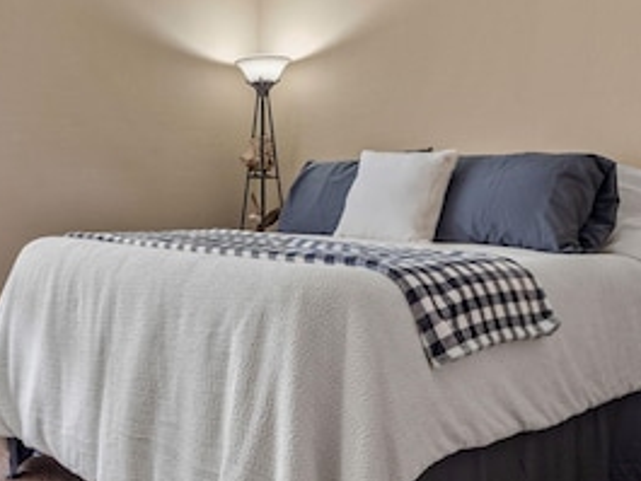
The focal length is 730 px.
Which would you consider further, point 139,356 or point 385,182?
point 385,182

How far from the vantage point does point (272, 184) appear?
14.5 ft

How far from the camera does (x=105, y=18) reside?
3560mm

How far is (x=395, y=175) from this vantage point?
3.03 meters

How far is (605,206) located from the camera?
2833 millimetres

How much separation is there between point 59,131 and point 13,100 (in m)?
0.28

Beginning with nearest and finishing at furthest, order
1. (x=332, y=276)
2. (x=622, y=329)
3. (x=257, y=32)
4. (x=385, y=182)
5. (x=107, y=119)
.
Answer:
(x=332, y=276) < (x=622, y=329) < (x=385, y=182) < (x=107, y=119) < (x=257, y=32)

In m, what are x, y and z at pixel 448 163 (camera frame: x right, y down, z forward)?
(0.47, -0.31, 3.02)

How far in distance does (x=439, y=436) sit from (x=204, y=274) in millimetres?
636

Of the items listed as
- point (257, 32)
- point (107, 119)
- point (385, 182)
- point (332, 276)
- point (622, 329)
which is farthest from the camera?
point (257, 32)

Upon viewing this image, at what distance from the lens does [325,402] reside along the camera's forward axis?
59.7 inches

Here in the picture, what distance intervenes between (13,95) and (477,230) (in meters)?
2.11

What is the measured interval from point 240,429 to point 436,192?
1.62m

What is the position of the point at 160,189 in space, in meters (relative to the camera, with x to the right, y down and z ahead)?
(-0.88, -0.28, 3.89)

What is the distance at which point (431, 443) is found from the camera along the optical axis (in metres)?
1.67

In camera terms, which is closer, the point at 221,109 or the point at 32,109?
the point at 32,109

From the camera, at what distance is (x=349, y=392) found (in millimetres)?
1516

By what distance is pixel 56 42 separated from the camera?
3345 mm

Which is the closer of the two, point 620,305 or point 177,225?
point 620,305

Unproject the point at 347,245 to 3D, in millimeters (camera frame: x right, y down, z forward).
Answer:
(70, 13, 2457)

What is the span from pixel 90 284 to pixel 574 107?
7.10 ft

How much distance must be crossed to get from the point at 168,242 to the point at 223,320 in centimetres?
61

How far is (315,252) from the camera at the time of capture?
197 cm
